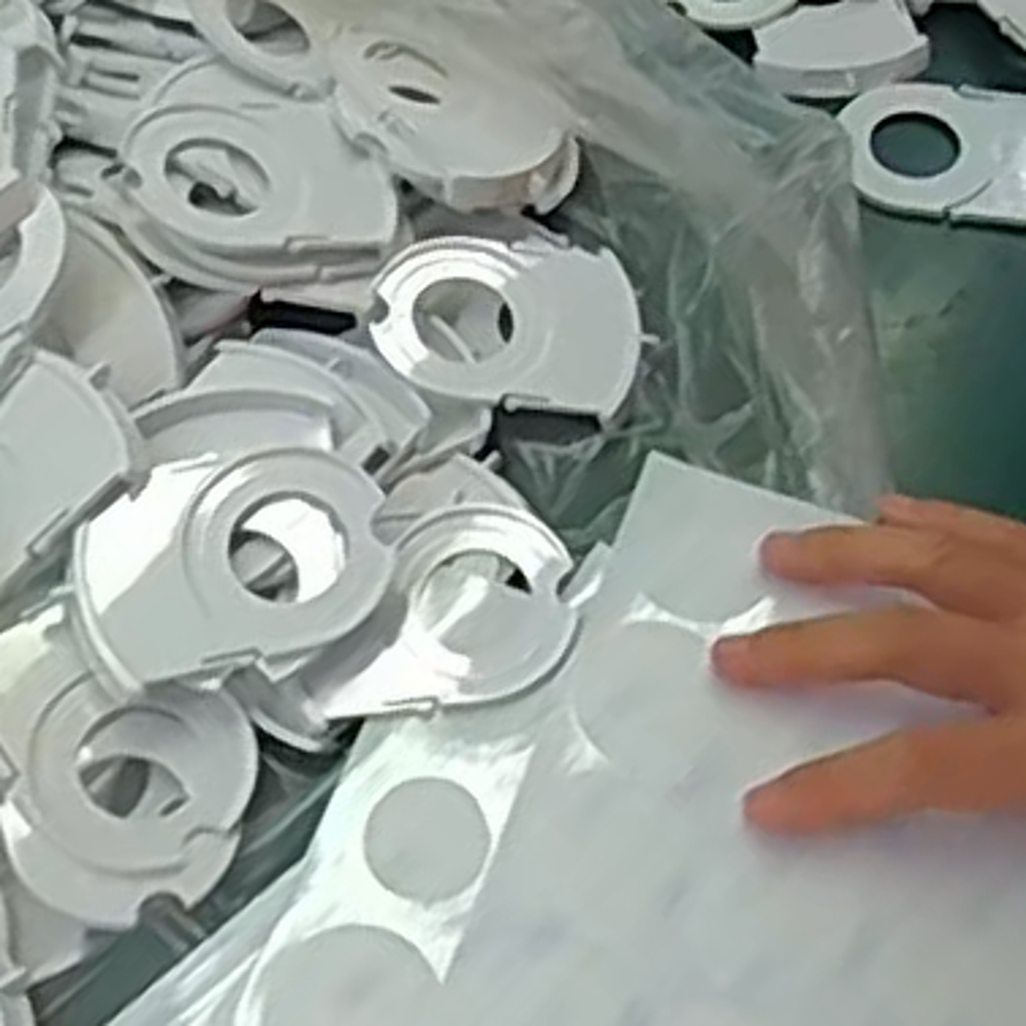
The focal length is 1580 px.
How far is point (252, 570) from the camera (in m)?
0.399
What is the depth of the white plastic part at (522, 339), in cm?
46.1
